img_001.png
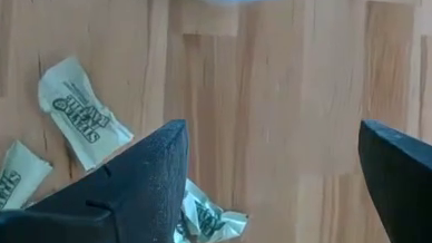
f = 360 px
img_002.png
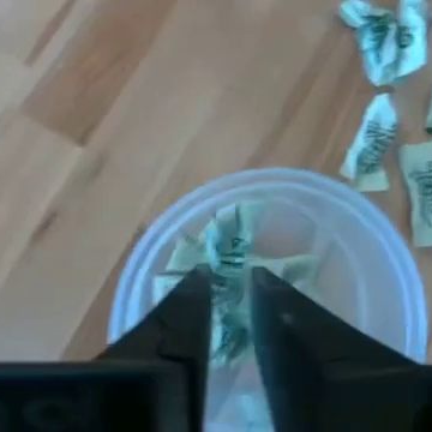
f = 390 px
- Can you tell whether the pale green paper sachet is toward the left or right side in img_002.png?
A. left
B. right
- B
